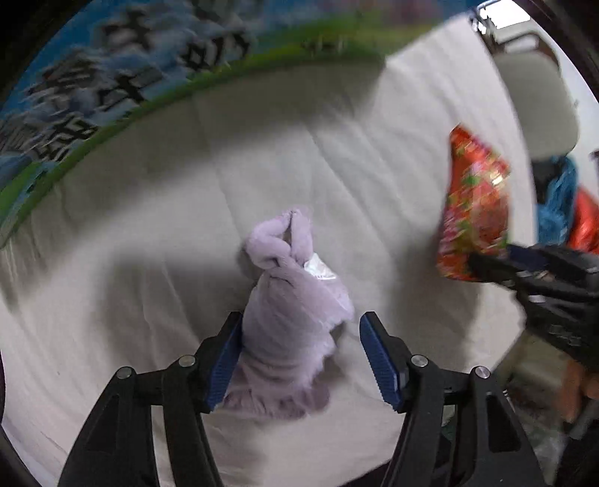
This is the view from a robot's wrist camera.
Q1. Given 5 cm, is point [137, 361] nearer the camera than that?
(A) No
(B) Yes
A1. (A) No

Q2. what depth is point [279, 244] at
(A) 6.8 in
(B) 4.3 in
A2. (B) 4.3 in

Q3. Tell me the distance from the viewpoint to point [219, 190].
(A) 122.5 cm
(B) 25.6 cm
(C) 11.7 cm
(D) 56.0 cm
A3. (C) 11.7 cm

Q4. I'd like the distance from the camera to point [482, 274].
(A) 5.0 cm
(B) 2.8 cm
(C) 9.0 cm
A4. (C) 9.0 cm

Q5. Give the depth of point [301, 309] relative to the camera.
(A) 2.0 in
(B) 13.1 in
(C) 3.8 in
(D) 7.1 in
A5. (C) 3.8 in

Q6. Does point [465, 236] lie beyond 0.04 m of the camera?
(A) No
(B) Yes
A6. (B) Yes

